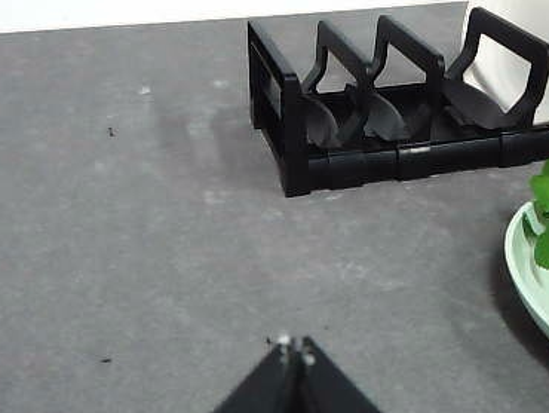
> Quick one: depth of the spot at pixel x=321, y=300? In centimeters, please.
33.4
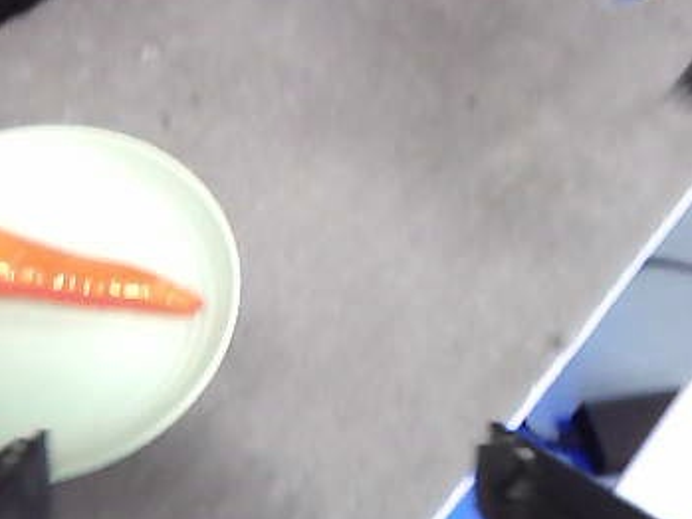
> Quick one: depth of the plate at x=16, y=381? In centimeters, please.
42.4
